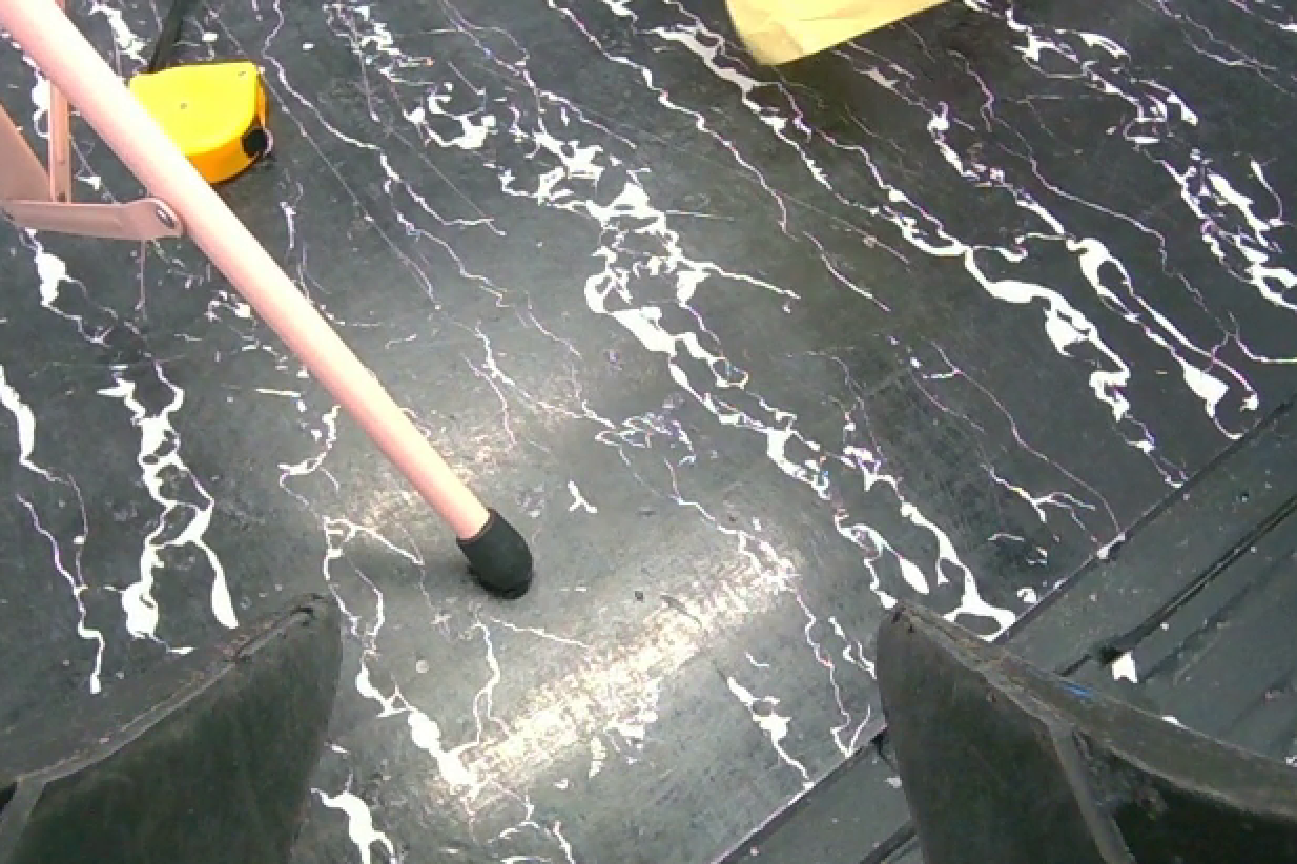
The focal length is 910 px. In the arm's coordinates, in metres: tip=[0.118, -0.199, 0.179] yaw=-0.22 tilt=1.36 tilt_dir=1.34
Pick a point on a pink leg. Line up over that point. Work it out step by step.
Pink leg: at (421, 461)
Where the gripper would land: (583, 802)
Error right in the image ≈ -0.055 m
Error up in the image ≈ 0.095 m
Image right, in the arm's axes = (cos(yaw), sin(yaw)) = (cos(-0.22), sin(-0.22)) = (0.976, -0.218)
Image up, in the arm's axes = (-sin(yaw), cos(yaw)) = (0.218, 0.976)
Move = error right · image right + error up · image up = -0.055 · (0.976, -0.218) + 0.095 · (0.218, 0.976) = (-0.033, 0.105) m
New position = tip + move = (0.118, -0.199) + (-0.033, 0.105) = (0.085, -0.094) m
Length of the move = √((-0.033)² + 0.105²) = 0.110 m
Lined up already (within 0.02 m)? 0.110 ≥ 0.02, so no
